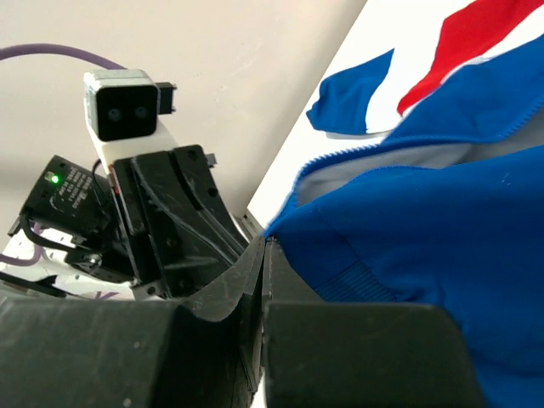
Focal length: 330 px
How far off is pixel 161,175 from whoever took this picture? roughly 21.9 cm
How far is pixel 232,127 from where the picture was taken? roughly 70.7 cm
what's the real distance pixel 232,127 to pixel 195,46 roughly 16.9 cm
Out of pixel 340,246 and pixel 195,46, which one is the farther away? pixel 195,46
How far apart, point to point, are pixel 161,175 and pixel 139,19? roughly 51.6 cm
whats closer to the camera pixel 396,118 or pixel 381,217 pixel 381,217
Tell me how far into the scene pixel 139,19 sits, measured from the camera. roughly 59.2 cm
